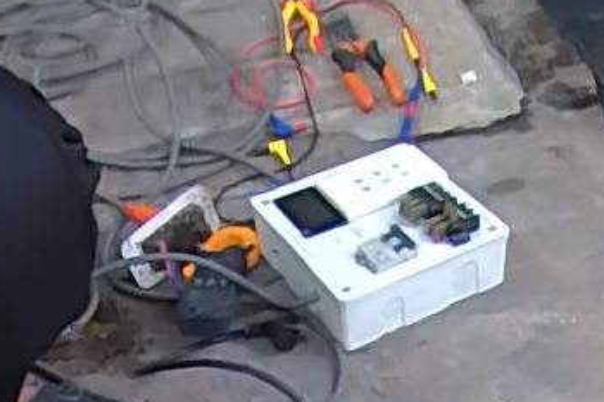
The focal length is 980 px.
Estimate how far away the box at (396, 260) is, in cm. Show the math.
Edges: (290, 289), (481, 203)
True size ≈ 20.6 cm
Apparent size = √((481 − 290)² + (289 − 203)²) = 209 px
Distance from the camera = focal length × true size / apparent size = 980 × 20.6 / 209 = 96.6 cm
